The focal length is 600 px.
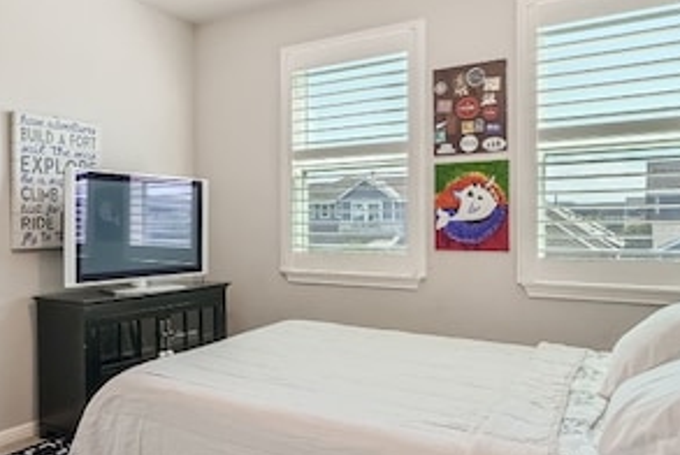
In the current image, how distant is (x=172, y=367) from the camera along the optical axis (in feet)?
7.16

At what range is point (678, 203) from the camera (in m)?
3.22

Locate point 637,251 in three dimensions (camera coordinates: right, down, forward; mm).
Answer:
(1440, 120, 3269)

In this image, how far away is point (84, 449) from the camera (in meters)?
1.98

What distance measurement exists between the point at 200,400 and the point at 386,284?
2094 millimetres

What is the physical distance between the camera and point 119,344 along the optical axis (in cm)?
326

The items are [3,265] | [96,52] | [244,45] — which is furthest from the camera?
[244,45]

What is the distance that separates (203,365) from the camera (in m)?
2.24

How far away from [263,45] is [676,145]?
8.46 ft

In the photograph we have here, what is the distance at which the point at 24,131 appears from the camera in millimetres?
3187

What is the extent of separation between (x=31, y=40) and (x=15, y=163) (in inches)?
29.1

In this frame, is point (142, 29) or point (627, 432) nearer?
point (627, 432)

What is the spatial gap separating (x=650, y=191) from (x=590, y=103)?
54 centimetres

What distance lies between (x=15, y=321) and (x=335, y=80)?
2507 mm

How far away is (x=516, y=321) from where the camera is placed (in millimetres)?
3508

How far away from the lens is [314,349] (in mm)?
2648

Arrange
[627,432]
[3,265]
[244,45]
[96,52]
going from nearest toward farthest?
1. [627,432]
2. [3,265]
3. [96,52]
4. [244,45]

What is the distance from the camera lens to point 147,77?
4088 millimetres

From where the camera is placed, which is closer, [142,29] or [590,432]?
[590,432]

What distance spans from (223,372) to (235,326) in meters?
2.27

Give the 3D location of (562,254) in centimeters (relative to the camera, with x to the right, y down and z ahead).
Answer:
(114, 14, 342)

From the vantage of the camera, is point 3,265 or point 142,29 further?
point 142,29

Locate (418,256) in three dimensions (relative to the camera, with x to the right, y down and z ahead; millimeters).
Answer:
(438, 174, 3749)
